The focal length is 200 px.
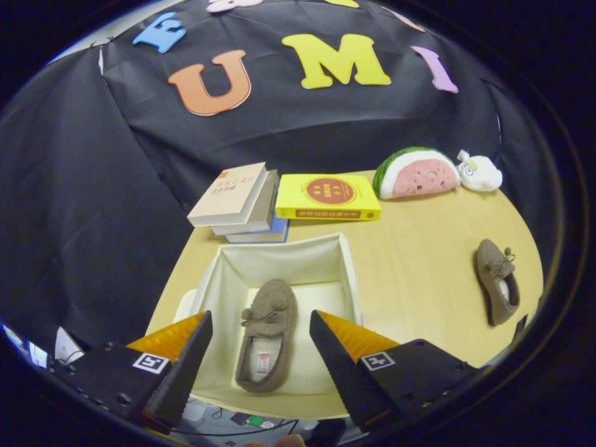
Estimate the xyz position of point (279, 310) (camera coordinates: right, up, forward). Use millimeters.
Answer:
(-26, -158, 291)

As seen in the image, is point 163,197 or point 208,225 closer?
point 208,225

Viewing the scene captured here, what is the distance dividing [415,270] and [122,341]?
1.155 m

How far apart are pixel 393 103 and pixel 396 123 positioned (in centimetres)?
10.2

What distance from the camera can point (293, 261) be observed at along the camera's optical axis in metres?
0.317

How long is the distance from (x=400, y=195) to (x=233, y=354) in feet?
1.940

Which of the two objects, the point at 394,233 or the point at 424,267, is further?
the point at 394,233

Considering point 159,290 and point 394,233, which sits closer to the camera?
point 394,233

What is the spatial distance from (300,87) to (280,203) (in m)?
0.518

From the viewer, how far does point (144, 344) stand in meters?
0.067

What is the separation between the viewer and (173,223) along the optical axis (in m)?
0.859

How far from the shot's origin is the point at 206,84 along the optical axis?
52.1 cm

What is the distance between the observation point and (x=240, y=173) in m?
0.624

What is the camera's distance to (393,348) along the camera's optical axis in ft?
0.249

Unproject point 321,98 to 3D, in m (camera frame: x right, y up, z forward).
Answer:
(0.111, 0.523, 0.591)

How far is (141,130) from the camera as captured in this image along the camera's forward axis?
22.58 inches

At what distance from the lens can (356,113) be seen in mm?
625

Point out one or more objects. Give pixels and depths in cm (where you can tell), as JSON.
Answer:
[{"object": "watermelon plush", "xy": [416, 174], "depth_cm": 47.7}, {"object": "yellow book", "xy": [328, 197], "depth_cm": 51.7}, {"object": "small white plush", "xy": [479, 172]}]
